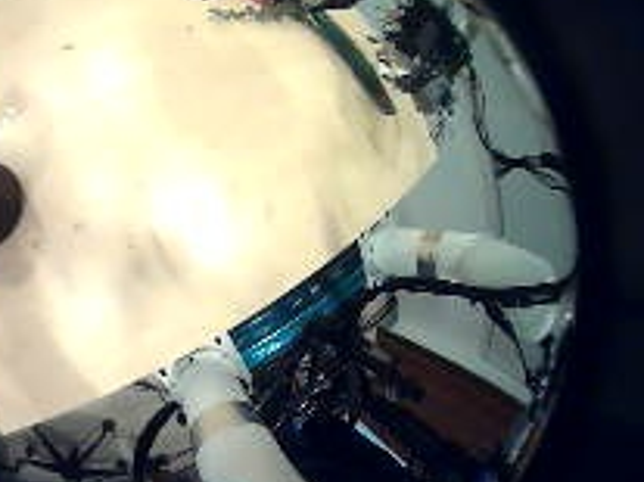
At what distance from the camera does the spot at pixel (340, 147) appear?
44.4 centimetres
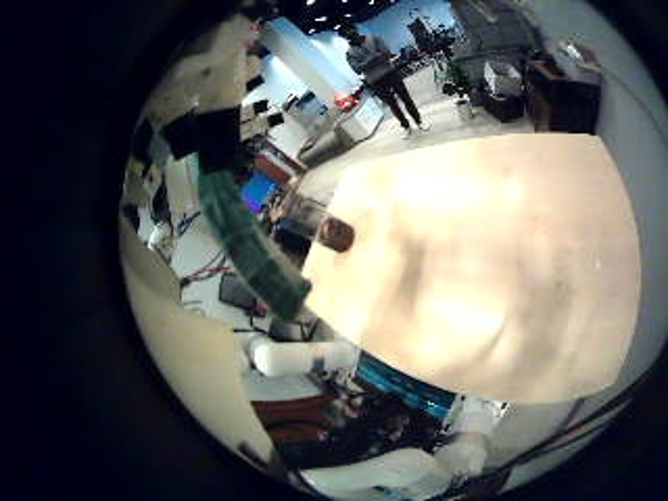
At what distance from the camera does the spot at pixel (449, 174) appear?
49.7 centimetres
